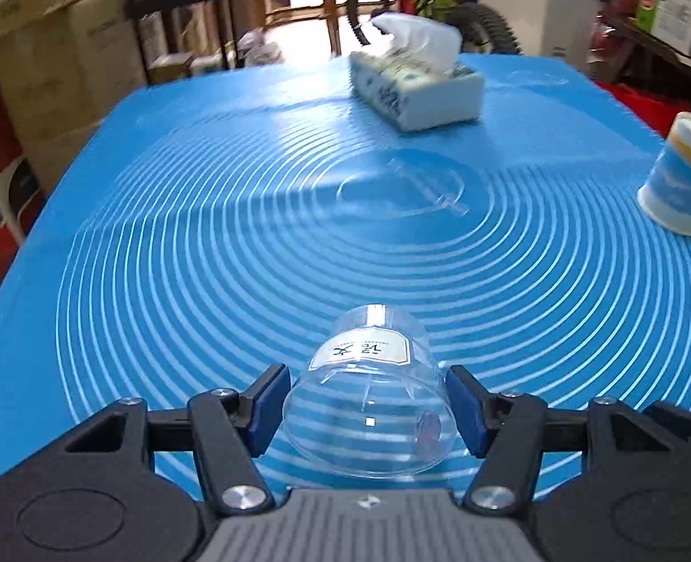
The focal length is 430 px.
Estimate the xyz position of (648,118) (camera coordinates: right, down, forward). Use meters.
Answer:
(0.772, -0.418, 0.827)

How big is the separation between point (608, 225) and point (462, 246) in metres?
0.125

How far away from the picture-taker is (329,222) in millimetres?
293

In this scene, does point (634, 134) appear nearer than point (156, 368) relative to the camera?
No

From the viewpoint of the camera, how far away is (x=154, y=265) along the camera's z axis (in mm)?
276

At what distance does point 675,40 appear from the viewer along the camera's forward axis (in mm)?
666

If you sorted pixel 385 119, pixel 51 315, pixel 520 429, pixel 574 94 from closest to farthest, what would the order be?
pixel 520 429 → pixel 51 315 → pixel 385 119 → pixel 574 94

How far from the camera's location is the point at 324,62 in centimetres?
52.8

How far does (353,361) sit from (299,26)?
97.05 inches

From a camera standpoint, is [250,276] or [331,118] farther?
[331,118]

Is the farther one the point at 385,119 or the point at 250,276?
the point at 385,119

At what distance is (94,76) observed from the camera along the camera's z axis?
643 mm

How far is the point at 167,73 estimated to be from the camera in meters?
0.748

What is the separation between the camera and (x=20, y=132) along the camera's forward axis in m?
0.677

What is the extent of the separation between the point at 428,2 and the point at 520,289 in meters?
0.996

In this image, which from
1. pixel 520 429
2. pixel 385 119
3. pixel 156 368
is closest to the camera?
pixel 520 429

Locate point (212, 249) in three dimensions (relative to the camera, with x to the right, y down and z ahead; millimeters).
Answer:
(-92, -22, 282)

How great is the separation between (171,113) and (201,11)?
3.661ft

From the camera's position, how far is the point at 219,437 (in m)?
0.081

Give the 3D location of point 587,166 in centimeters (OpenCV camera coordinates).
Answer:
(21.7, -10.3, 33.0)

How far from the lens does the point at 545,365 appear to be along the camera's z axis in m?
0.204

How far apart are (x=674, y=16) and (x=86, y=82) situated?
1307mm

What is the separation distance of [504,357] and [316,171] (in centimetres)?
21.2
